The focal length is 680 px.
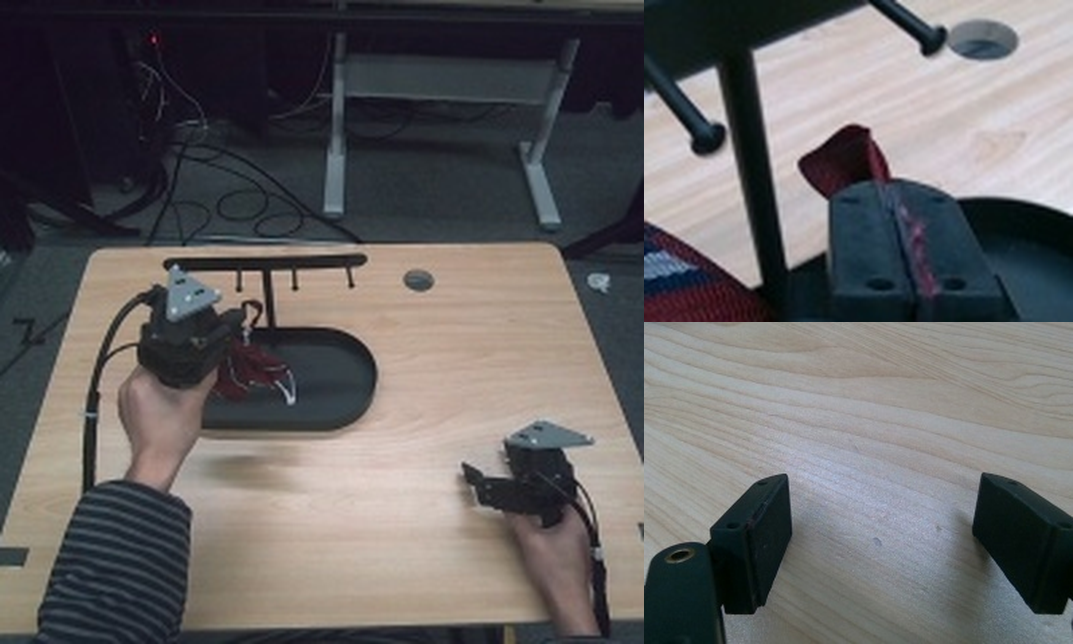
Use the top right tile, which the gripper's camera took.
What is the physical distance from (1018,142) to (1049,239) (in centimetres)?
8.4

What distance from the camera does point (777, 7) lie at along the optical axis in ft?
0.627

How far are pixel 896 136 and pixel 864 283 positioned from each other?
0.339m

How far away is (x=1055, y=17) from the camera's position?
0.504 metres

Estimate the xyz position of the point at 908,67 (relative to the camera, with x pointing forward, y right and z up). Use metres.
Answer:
(0.468, 0.033, 0.063)

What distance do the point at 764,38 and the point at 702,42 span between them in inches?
0.79

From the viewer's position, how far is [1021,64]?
467mm

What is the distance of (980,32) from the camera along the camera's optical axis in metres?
0.493

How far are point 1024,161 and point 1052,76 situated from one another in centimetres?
8.4

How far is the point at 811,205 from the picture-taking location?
1.254 feet

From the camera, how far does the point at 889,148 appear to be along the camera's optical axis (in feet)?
1.355

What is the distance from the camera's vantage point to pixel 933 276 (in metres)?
0.085

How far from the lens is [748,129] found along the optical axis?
0.217m

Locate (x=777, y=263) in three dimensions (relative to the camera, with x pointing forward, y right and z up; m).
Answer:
(0.277, -0.034, -0.043)

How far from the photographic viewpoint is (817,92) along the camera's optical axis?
451 millimetres

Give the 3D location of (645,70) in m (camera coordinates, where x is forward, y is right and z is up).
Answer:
(0.166, -0.053, 0.022)
